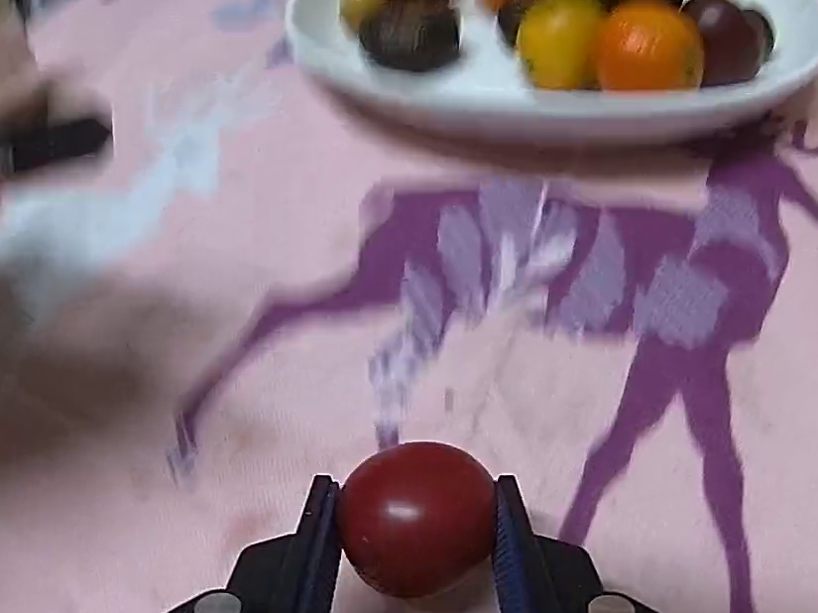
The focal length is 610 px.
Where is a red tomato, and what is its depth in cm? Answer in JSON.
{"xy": [414, 531], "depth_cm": 10.6}
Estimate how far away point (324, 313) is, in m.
0.185
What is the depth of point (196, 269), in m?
0.206
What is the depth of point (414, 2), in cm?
23.6
